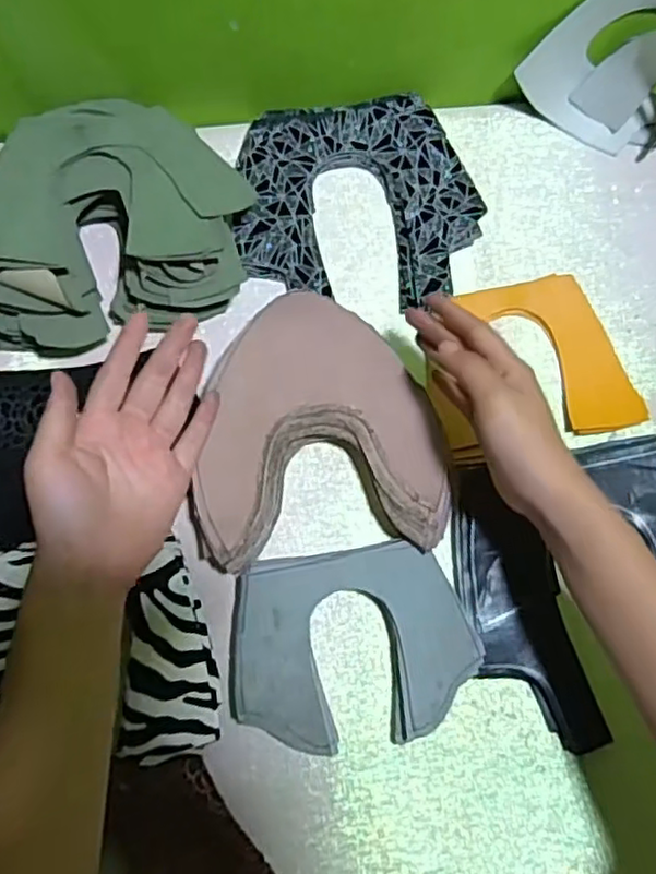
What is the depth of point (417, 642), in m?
0.467
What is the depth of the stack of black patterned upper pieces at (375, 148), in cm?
58.5
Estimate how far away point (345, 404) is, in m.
0.497
